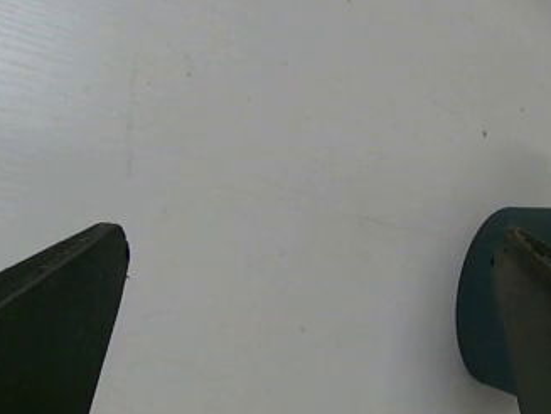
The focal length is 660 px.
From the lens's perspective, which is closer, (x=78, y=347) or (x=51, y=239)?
(x=78, y=347)

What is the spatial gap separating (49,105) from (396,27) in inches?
10.35

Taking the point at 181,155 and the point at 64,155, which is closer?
the point at 64,155

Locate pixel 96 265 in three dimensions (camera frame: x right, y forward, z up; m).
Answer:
(-0.036, 0.139, -0.012)

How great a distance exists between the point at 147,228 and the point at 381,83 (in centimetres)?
20.7

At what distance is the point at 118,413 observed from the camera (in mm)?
341

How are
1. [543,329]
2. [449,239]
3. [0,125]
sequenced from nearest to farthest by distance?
[543,329] < [0,125] < [449,239]

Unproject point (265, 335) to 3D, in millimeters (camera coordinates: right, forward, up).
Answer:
(-5, 404, -77)

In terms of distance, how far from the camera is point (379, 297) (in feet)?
1.570

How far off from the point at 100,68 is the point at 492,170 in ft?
1.252

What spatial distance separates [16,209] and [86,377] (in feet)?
0.593

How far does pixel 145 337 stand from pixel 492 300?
0.971 ft

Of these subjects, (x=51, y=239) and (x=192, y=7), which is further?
(x=192, y=7)

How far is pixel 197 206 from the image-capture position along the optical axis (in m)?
0.362

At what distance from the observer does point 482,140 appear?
559mm

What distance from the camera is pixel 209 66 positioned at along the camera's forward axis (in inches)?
14.15

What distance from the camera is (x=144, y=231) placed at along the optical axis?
1.117 feet

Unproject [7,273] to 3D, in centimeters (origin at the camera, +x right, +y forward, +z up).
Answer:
(-4.5, 11.6, -1.1)

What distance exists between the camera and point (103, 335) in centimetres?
14.6

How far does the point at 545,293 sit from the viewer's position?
4.28 inches

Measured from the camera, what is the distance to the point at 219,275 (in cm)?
37.7

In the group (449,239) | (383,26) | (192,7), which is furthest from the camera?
(449,239)

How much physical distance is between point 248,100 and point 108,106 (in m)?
0.087
